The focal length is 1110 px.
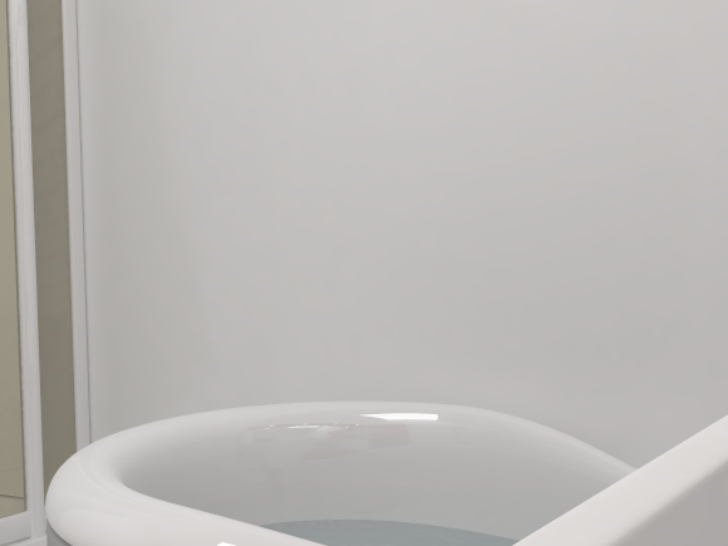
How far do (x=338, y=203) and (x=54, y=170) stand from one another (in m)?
0.80

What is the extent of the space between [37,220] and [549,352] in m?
1.31

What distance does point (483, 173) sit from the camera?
2.29 metres

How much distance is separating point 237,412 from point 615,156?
87 centimetres

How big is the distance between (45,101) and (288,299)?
0.82 meters

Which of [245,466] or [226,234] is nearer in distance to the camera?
[245,466]

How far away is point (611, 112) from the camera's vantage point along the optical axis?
2.14m

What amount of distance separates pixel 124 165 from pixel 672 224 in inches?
54.6

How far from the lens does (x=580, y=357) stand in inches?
86.7

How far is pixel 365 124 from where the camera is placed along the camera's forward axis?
2424mm

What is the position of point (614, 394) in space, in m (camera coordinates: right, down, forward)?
(0.47, 0.23, 2.17)

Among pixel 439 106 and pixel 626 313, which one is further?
pixel 439 106

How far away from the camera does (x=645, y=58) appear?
2.10m

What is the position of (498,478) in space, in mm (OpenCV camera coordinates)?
(253, 389, 2134)

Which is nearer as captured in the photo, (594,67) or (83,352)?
(594,67)

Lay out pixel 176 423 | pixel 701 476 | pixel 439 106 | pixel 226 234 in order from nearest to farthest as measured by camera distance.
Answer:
pixel 701 476 < pixel 176 423 < pixel 439 106 < pixel 226 234

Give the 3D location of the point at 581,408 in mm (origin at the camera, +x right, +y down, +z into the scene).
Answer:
(420, 263, 2207)

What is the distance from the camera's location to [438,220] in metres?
2.35

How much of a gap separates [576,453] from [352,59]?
973mm

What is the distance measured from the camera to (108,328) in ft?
9.44

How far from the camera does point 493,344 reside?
230 cm

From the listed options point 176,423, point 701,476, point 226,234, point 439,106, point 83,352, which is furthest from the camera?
point 83,352

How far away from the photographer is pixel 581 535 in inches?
18.4
